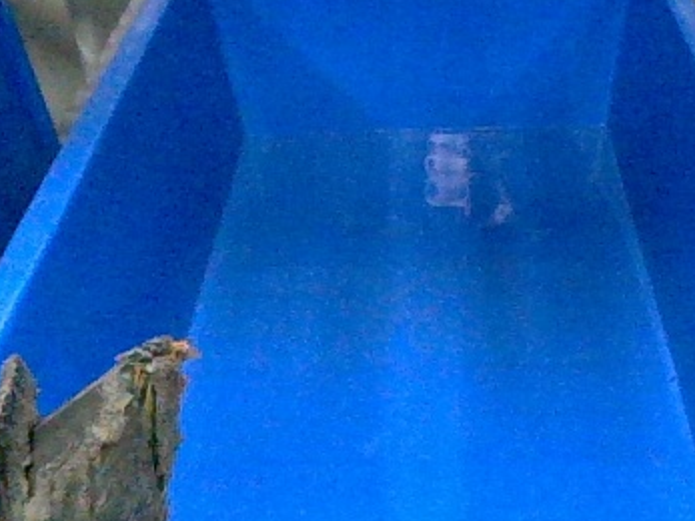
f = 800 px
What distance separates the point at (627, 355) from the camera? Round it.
0.50 meters.
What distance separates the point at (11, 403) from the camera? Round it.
0.08 meters.
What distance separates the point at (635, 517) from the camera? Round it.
0.42 meters.
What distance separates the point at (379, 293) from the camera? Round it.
0.57 meters.
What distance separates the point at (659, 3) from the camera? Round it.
0.53 meters.
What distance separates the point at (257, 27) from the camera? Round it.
0.66 meters.
